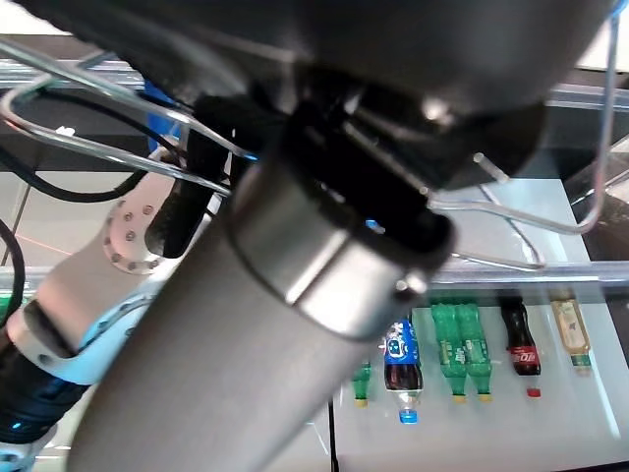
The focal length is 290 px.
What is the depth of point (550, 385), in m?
0.713
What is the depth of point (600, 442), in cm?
67.1
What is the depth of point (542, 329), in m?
0.762
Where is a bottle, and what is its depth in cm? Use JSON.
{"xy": [525, 358], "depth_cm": 70.2}
